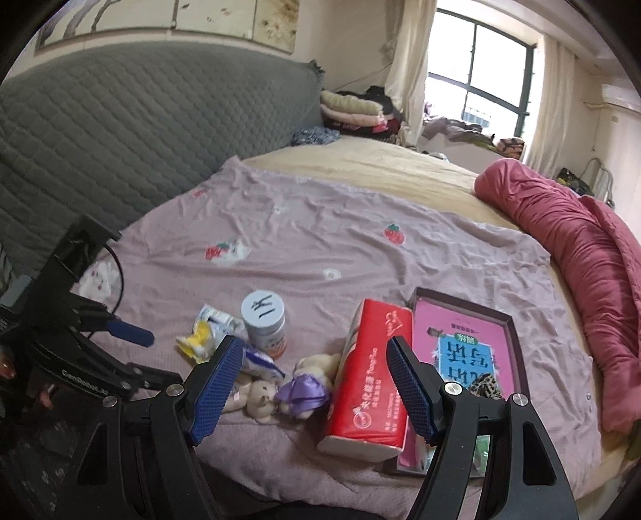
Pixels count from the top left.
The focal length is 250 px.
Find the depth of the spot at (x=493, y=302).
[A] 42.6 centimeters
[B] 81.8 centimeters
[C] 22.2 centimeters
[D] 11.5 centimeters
[A]
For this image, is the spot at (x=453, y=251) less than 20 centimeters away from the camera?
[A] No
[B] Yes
[A]
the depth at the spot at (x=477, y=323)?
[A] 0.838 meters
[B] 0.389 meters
[B]
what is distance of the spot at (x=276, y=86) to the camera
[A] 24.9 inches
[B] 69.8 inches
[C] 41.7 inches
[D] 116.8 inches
[C]
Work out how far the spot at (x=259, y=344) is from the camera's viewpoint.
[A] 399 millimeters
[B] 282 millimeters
[B]
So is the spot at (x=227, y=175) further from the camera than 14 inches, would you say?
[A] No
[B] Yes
[B]
